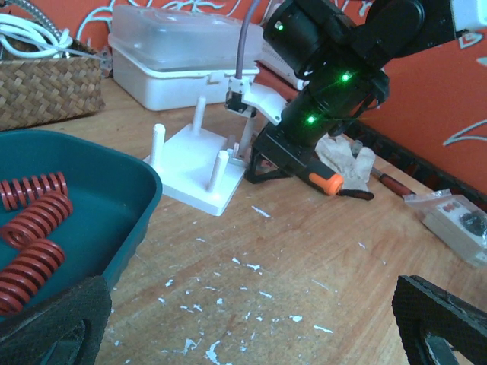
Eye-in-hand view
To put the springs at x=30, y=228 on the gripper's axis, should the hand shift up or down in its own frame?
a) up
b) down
b
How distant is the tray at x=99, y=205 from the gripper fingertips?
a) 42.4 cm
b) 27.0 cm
b
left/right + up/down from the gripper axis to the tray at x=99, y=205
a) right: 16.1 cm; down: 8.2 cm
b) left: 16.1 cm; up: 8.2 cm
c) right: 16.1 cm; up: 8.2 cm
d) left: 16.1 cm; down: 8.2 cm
d
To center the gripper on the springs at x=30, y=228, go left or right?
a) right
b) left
b
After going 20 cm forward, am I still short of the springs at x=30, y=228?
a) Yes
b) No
b
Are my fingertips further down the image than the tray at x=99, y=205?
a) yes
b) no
a
